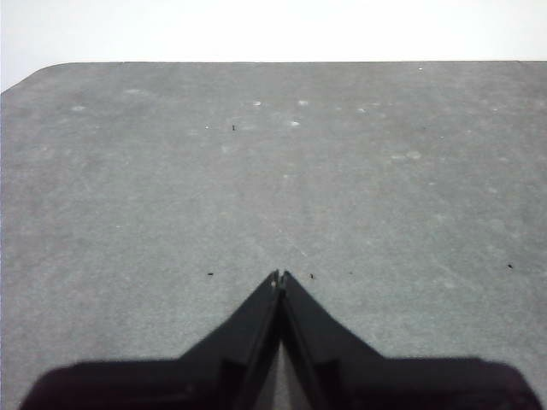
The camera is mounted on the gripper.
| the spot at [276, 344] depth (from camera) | 121 mm |
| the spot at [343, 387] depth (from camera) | 54 mm |
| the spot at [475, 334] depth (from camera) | 240 mm |
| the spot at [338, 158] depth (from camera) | 421 mm |
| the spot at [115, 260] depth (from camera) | 291 mm |
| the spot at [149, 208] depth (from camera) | 344 mm |
